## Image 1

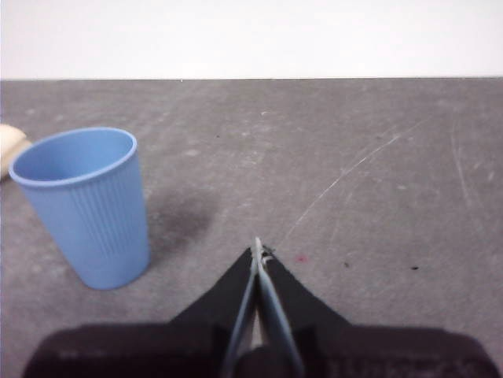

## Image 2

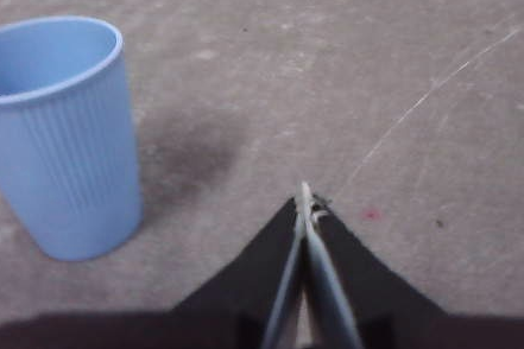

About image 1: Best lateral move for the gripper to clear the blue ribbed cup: right.
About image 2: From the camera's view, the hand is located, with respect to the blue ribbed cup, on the right.
